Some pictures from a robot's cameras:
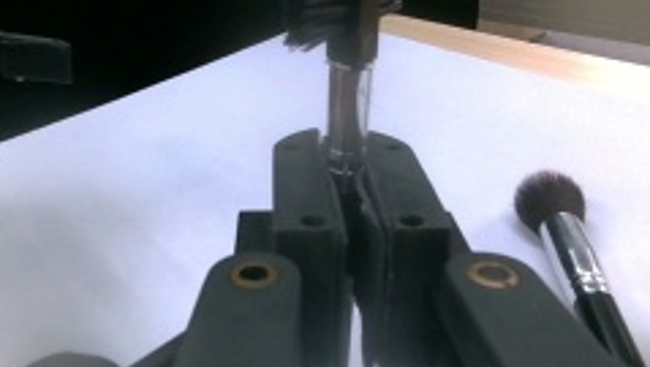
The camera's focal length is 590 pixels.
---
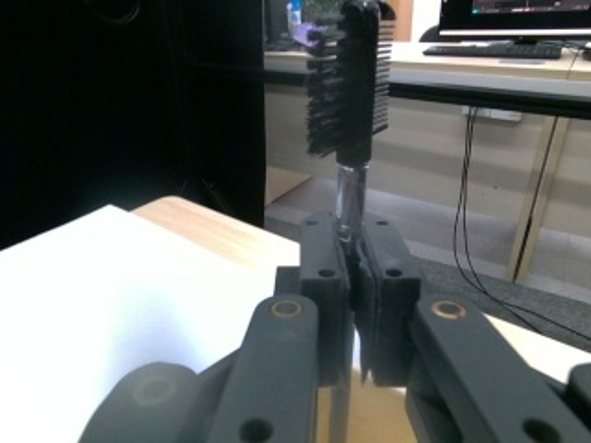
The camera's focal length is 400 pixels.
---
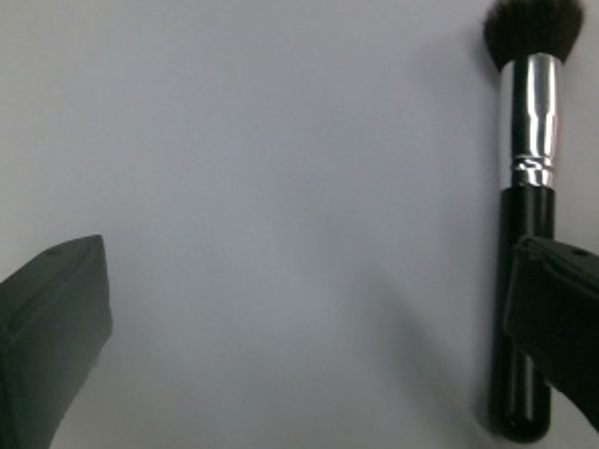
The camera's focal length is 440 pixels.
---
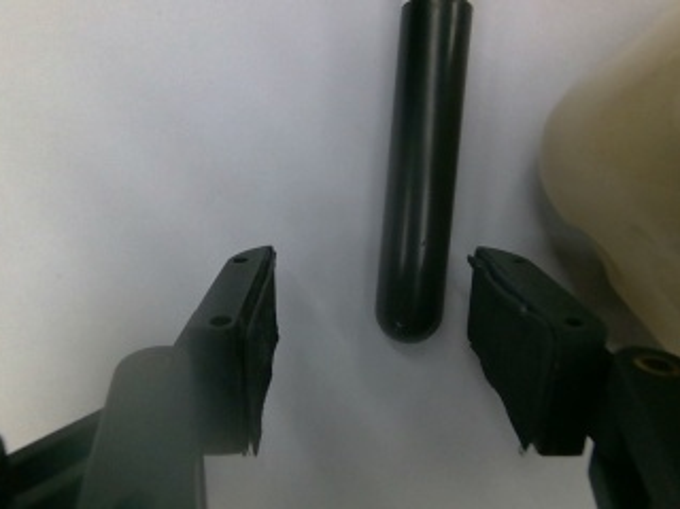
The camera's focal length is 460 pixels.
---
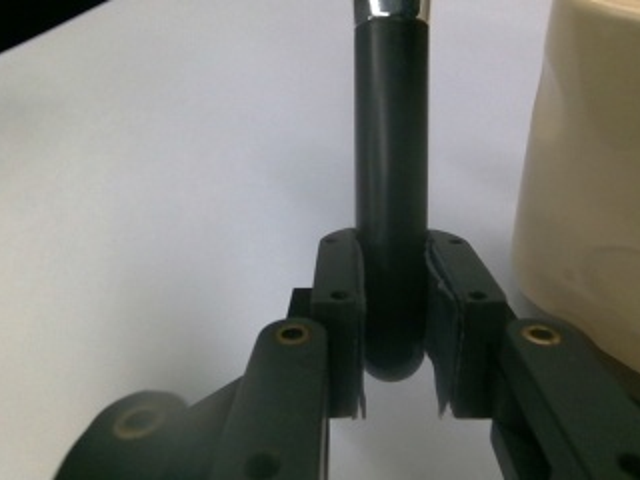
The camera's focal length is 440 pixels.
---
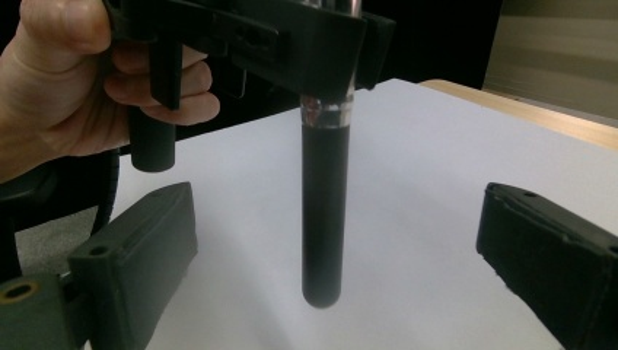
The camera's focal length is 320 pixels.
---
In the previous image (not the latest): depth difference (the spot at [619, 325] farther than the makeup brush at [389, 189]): 4 cm.
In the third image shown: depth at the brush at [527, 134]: 16 cm.
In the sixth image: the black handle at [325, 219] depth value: 11 cm.
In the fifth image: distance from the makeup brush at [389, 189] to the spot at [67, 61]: 40 cm.
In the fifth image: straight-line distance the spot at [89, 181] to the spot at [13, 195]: 5 cm.
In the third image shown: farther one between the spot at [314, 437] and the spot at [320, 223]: The spot at [320, 223].
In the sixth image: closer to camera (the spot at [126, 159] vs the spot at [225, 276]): The spot at [225, 276].
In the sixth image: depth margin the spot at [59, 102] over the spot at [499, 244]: 8 cm.
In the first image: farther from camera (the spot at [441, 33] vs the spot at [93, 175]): The spot at [441, 33].
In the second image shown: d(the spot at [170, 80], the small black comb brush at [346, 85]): 152 cm.
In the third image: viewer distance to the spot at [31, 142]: 19 cm.
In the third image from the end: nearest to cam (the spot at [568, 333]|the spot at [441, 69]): The spot at [568, 333].
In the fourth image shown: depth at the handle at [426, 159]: 11 cm.
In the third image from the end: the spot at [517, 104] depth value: 12 cm.
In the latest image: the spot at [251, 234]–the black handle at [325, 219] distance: 19 cm.
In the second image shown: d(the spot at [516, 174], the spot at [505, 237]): 25 cm.
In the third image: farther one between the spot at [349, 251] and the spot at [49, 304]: The spot at [349, 251].
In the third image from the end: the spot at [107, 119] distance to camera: 12 cm.
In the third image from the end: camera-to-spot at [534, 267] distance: 9 cm.
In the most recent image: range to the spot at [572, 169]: 31 cm.
